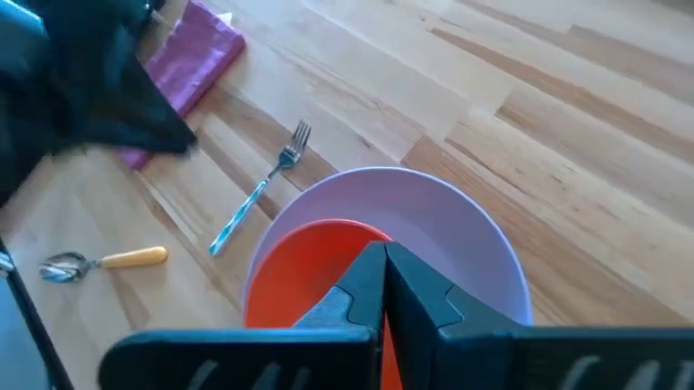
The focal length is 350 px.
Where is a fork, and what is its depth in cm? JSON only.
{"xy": [290, 155], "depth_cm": 40.5}
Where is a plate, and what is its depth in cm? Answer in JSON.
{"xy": [394, 198], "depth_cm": 34.3}
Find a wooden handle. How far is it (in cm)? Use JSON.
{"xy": [148, 256], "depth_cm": 43.2}
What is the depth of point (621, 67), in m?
0.31
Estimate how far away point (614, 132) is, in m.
0.30
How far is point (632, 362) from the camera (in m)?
0.04
